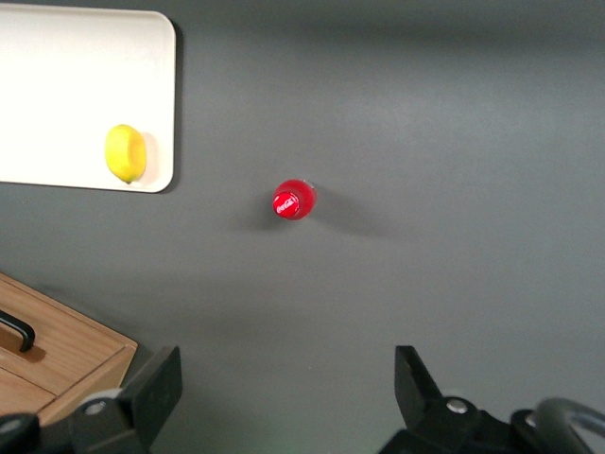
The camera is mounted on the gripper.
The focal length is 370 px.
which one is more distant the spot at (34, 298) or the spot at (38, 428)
the spot at (34, 298)
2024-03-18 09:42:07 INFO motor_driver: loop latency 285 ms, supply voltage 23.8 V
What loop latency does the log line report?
The log line reports a loop latency of 285 ms.
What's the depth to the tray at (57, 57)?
roughly 551 mm
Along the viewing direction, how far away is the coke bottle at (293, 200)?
roughly 427 mm
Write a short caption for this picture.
A robot gripper's view of a grey work surface with a few household items.
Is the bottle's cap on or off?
The red cap appears to be on the bottle.
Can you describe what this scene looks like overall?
A plain grey surface is seen from above, with a red bottle near the middle and a pale tray holding a yellow lemon-like object at the upper left. Part of a wooden box or drawer with a black handle shows at the lower left. Black gripper parts come in along the bottom edge.
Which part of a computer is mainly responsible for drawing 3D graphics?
The graphics card (GPU)
